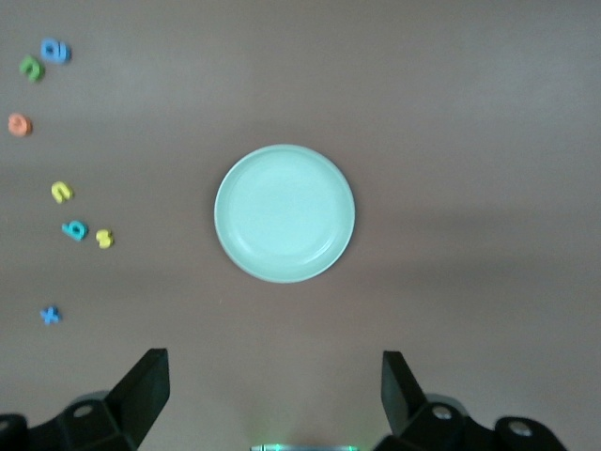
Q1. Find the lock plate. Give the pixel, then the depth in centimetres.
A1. I can't see the lock plate here.

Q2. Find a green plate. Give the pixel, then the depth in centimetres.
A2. <284, 214>, 53.5 cm

